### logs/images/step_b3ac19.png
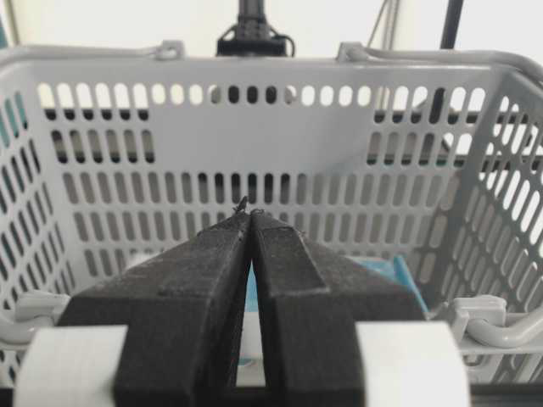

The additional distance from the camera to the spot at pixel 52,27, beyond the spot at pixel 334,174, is 49.2 cm.
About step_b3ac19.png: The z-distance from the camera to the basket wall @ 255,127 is 52.0 cm.
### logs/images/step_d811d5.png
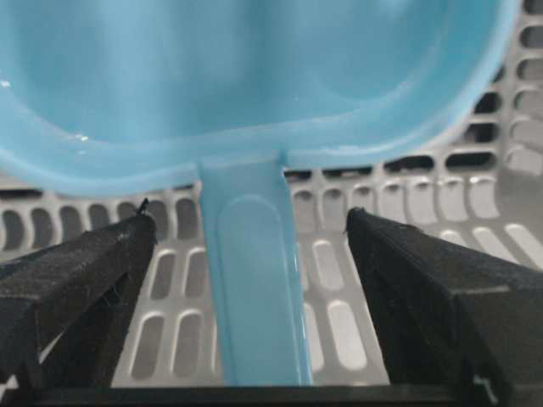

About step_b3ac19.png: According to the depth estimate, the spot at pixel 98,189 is 55.0 cm from the camera.
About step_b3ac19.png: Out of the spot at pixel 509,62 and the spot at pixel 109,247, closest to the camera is the spot at pixel 509,62.
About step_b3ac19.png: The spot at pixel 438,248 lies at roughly 57.8 cm from the camera.
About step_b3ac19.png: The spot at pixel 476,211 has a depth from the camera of 50.9 cm.
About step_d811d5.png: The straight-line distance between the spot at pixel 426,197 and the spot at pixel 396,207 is 1.5 cm.
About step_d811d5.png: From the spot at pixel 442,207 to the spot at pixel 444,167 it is 1.9 cm.
